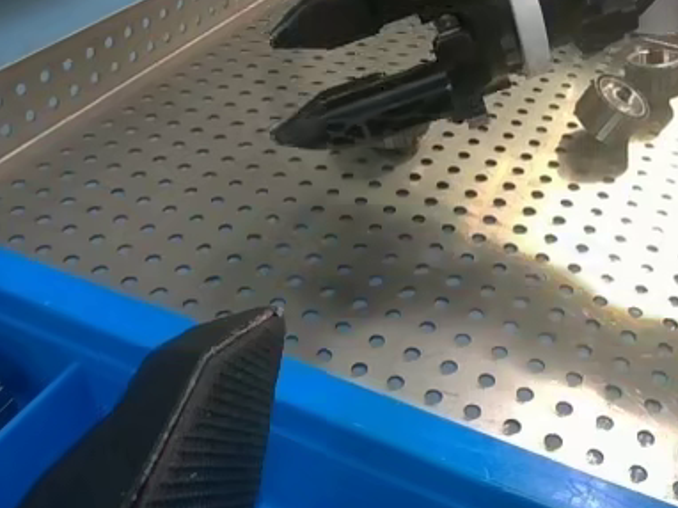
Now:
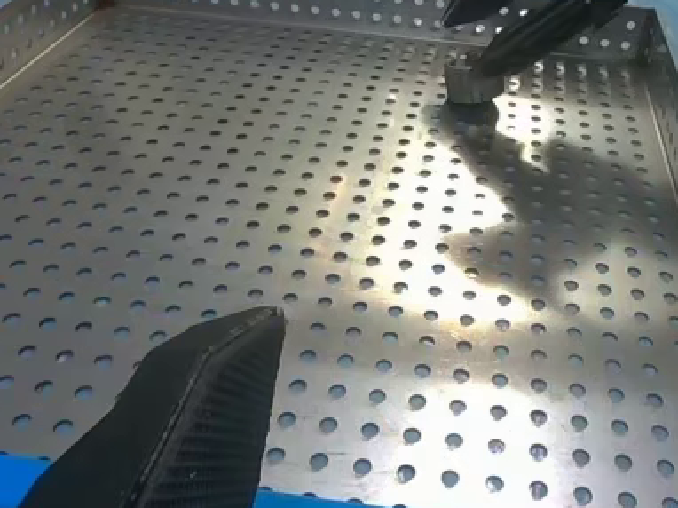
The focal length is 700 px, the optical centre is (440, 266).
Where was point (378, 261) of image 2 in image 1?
[525, 231]
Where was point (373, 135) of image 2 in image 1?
[543, 115]
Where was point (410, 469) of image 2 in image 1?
[517, 424]
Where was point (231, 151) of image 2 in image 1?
hidden
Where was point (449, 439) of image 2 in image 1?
[560, 406]
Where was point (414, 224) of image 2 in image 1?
[566, 203]
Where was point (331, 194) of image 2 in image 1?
[492, 162]
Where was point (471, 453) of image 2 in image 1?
[578, 424]
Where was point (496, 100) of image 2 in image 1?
[672, 100]
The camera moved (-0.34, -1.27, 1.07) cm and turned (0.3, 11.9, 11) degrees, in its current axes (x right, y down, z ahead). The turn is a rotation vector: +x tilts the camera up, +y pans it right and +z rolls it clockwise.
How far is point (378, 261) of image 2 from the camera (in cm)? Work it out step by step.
Same point in image 1: (525, 231)
Lens distortion: small
With the camera's turn undone = (525, 231) rotated by (-0.3, -11.9, -11) degrees = (372, 233)
Disparity in y = 233 - 261 = -28 px
Pixels from centre = 233 - 266 = -33 px
Depth = (focal length * move down - pixels from centre * move ahead) / disparity = (700 * (-1.27) - (-33) * 1.07) / (-28) = (-889 - (-35.31)) / (-28) = -853.69 / (-28) = 30.5 cm
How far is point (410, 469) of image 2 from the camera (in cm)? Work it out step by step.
Same point in image 1: (517, 424)
Lens distortion: small
With the camera's turn undone = (517, 424) rotated by (-0.3, -11.9, -11) degrees = (401, 423)
Disparity in y = 423 - 469 = -46 px
Pixels from centre = 423 - 266 = 157 px
Depth = (focal length * move down - pixels from centre * move ahead) / disparity = (700 * (-1.27) - 157 * 1.07) / (-46) = (-889 - 167.99) / (-46) = -1056.99 / (-46) = 23.0 cm
